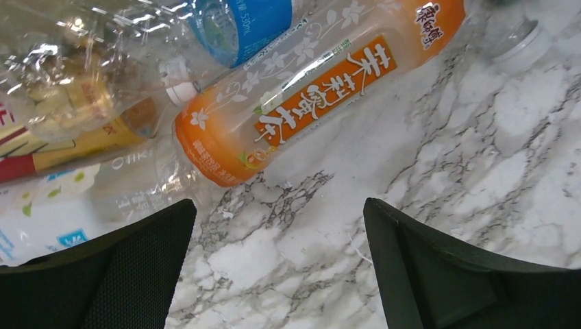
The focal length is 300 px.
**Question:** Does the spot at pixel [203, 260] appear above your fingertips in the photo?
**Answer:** No.

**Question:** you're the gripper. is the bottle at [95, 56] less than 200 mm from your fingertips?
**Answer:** Yes.

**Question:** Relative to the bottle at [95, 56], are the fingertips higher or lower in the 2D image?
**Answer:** Lower.

